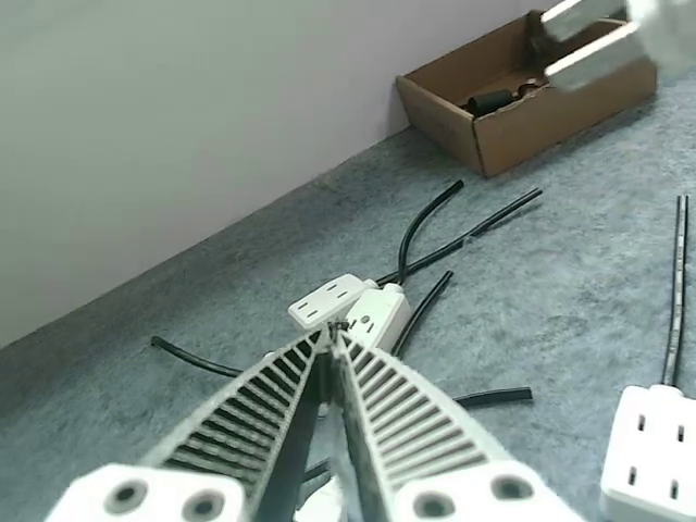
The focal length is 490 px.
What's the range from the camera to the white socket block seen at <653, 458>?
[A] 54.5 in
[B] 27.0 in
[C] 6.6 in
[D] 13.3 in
C

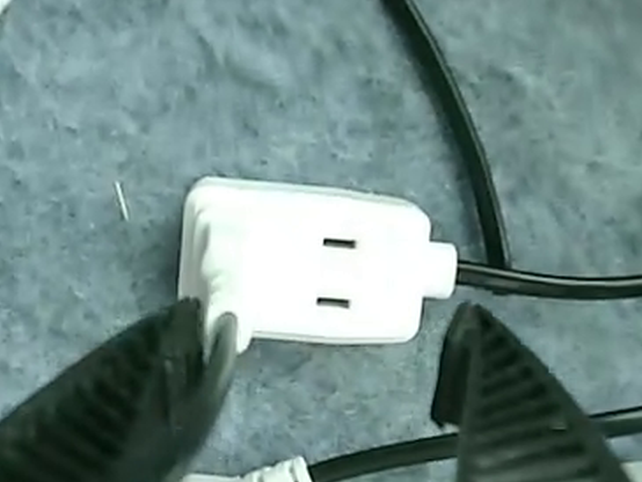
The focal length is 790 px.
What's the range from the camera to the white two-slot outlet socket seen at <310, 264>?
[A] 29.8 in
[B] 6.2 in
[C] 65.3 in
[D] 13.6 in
B

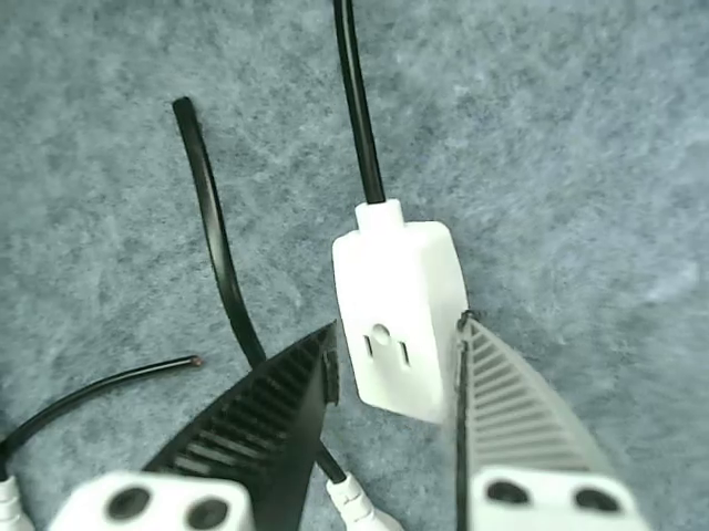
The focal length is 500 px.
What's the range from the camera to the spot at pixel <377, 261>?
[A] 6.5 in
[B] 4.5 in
B

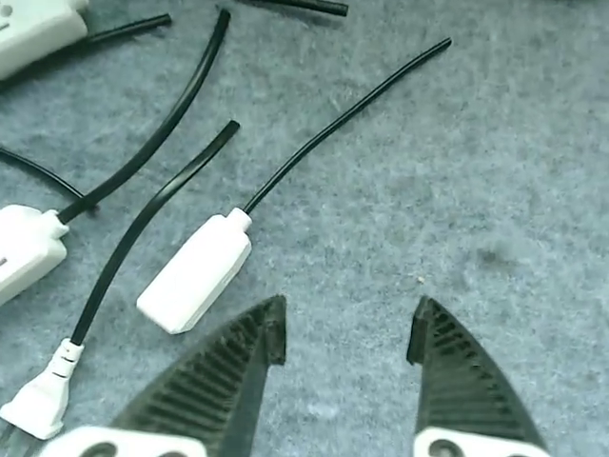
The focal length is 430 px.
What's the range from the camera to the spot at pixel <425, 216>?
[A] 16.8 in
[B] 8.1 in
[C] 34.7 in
B

